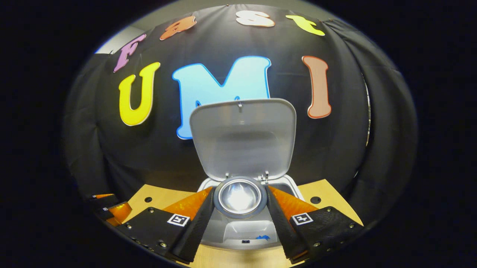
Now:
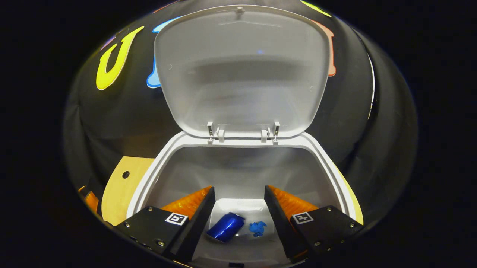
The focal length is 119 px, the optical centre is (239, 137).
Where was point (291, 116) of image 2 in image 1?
[276, 165]
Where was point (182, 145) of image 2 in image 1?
[209, 186]
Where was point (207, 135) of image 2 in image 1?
[225, 179]
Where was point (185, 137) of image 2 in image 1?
[211, 182]
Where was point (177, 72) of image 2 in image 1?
[206, 145]
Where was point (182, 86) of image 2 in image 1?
[209, 153]
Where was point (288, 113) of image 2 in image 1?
[274, 163]
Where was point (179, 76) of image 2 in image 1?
[207, 148]
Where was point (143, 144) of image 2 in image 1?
[167, 179]
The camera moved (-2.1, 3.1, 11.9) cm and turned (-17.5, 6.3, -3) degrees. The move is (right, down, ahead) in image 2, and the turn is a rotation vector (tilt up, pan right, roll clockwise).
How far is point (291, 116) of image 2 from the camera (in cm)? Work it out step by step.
In image 1: (276, 165)
Lens distortion: too large to triangulate
Depth by eye: about 14.9 cm
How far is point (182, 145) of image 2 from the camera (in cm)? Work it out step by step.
In image 1: (209, 186)
Lens distortion: too large to triangulate
Depth by eye: about 16.9 cm
